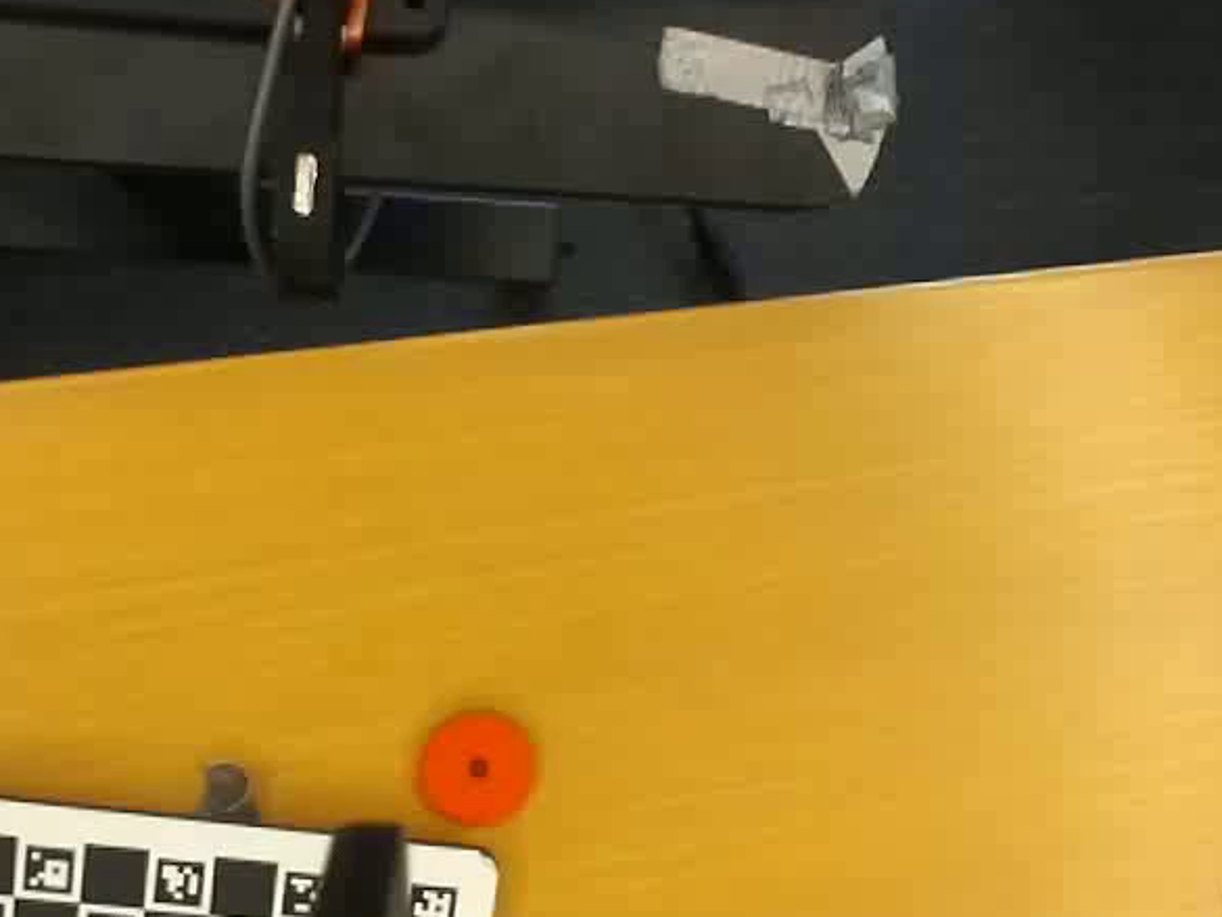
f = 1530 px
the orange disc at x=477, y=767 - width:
38 mm.
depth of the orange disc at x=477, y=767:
499 mm.
